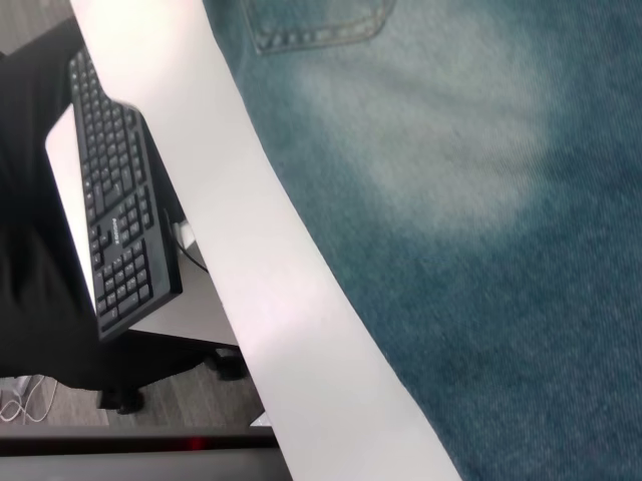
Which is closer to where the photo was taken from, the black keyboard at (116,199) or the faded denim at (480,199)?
faded denim
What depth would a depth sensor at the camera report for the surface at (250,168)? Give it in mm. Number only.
325
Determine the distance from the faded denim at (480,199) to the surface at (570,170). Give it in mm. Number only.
34
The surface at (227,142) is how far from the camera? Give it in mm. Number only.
342
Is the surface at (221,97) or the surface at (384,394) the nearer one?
surface at (384,394)
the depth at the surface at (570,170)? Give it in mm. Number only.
219
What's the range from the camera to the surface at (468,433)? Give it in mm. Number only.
220
